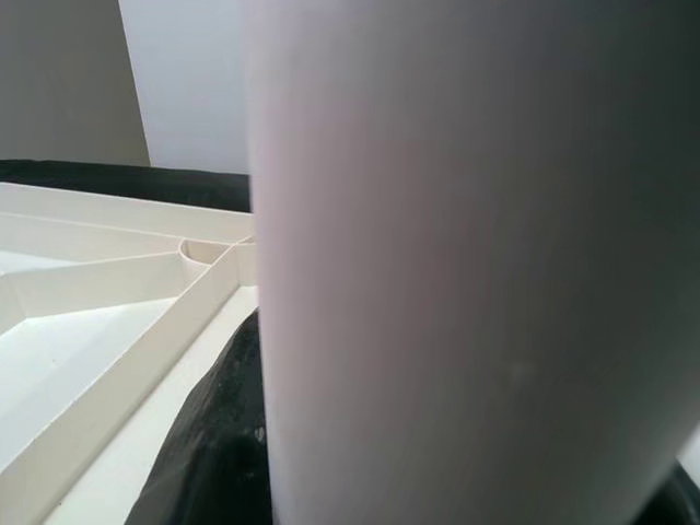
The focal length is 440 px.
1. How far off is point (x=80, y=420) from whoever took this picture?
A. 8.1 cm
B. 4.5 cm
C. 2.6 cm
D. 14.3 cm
D
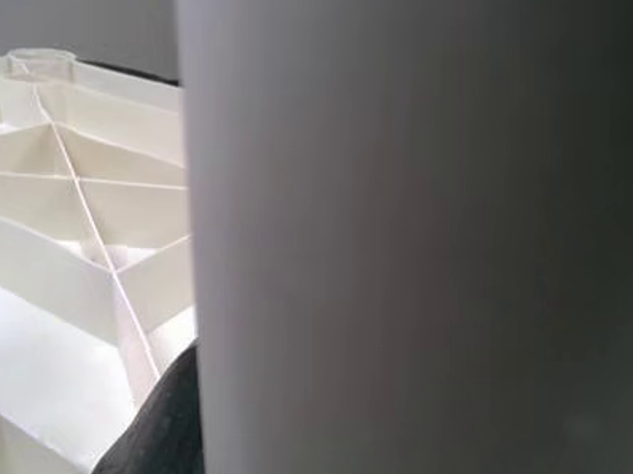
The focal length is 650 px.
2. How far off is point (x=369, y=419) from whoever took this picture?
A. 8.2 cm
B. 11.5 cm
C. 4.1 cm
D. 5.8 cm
D
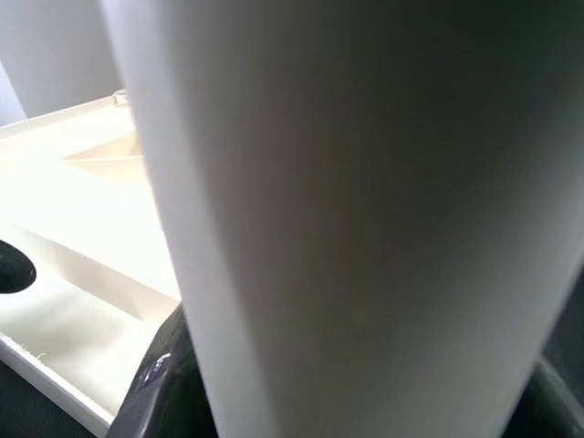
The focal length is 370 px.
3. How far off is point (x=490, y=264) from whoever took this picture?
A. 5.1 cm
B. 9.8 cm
A
